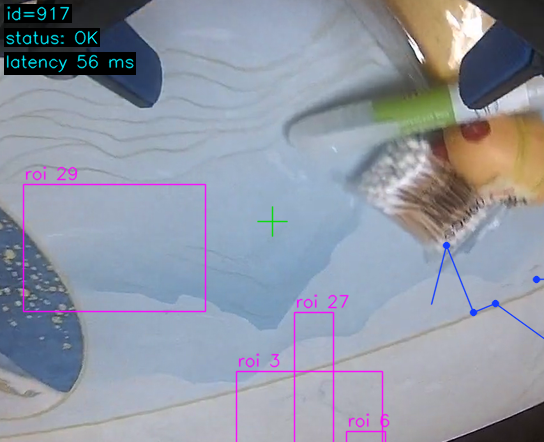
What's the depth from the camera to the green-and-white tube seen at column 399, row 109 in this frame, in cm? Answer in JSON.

{"result_cm": 20}

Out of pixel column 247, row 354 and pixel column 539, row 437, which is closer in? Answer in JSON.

{"result": "pixel column 247, row 354"}

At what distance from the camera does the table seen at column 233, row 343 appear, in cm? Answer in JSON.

{"result_cm": 31}

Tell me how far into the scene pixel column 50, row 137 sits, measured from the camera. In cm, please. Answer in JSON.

{"result_cm": 22}

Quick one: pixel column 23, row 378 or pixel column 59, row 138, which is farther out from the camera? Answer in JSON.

{"result": "pixel column 23, row 378"}

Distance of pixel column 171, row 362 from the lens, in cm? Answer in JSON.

{"result_cm": 31}

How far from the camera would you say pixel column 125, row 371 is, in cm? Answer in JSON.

{"result_cm": 31}

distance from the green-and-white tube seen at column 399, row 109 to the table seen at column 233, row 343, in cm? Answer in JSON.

{"result_cm": 19}

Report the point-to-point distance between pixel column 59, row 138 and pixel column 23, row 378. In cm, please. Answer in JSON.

{"result_cm": 20}

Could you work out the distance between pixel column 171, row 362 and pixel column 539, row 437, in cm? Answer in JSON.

{"result_cm": 247}

